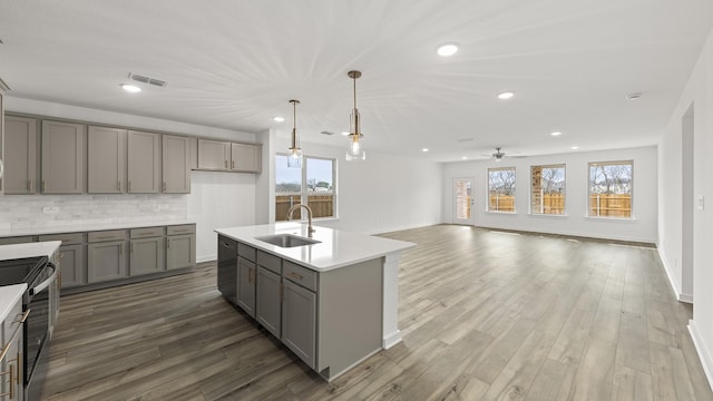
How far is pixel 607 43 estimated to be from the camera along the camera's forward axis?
2.23 metres

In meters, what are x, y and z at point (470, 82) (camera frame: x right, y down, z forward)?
(1.22, -1.25, 3.04)

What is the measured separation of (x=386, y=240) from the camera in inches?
112

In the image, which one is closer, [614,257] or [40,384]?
[40,384]

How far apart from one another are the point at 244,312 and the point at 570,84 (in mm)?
4339

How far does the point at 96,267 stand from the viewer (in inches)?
149

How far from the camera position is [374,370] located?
218 centimetres

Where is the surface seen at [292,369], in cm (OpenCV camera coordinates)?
(-49, 130, 219)

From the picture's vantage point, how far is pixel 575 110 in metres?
4.05

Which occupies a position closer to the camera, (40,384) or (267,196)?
(40,384)

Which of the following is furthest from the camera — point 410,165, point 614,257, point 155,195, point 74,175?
point 410,165

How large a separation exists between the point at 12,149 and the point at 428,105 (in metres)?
5.17

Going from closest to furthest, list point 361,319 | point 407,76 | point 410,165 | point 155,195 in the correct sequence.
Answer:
point 361,319, point 407,76, point 155,195, point 410,165

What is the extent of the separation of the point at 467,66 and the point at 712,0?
1.45 meters

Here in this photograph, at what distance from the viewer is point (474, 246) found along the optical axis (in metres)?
6.82

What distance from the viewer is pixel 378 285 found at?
2.39m

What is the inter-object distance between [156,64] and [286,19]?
60.2 inches

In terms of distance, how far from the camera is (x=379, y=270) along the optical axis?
2.40 metres

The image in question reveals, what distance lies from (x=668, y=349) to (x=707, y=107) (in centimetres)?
202

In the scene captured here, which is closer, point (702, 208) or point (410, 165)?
point (702, 208)

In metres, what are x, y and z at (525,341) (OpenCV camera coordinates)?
(1.54, 1.29, 2.60)

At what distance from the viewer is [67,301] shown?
3.46 metres

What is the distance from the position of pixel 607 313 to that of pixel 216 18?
468 centimetres
